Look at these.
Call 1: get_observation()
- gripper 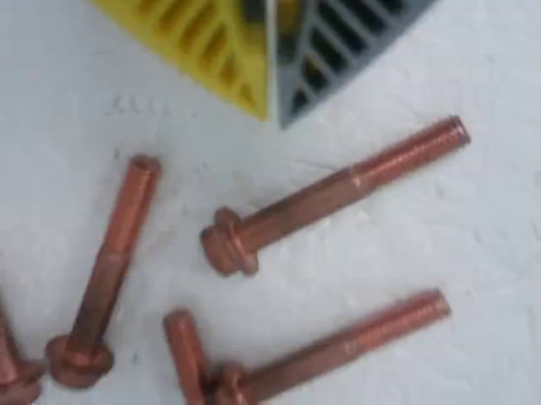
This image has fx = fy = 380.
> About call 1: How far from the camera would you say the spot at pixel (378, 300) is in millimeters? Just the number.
157
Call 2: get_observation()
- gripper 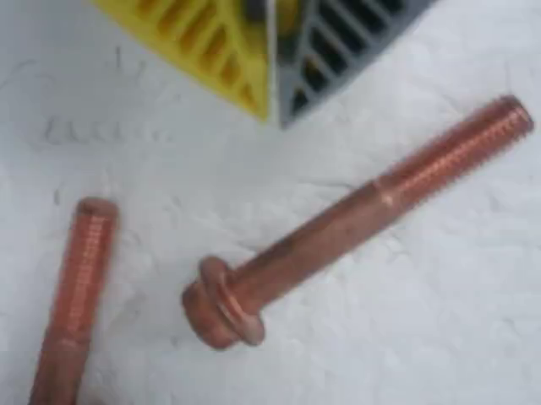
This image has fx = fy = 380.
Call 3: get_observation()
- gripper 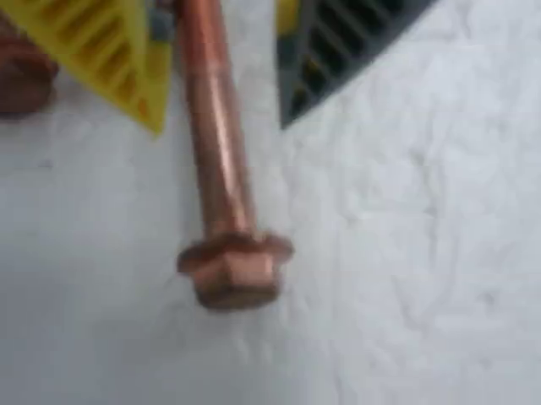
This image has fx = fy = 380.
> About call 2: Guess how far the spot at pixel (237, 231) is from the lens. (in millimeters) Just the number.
133
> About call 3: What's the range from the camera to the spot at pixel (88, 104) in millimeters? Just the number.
143
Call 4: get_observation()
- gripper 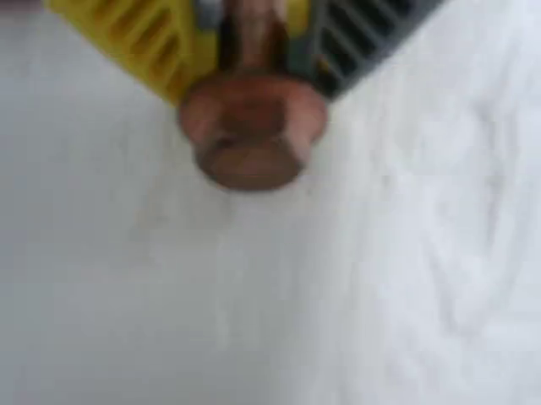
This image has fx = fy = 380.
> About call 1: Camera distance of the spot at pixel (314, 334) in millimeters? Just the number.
160
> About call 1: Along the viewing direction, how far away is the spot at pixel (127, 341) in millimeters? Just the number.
164
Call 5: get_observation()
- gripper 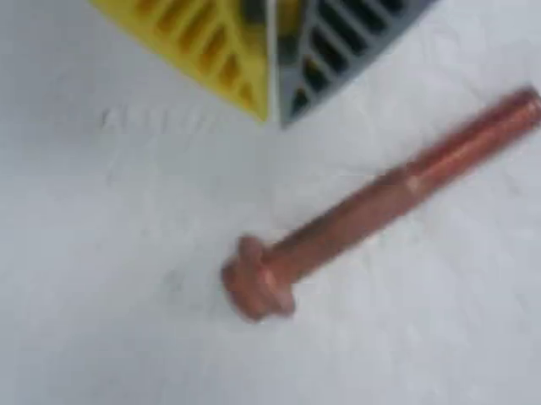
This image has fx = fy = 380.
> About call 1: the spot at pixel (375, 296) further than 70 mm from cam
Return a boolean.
True
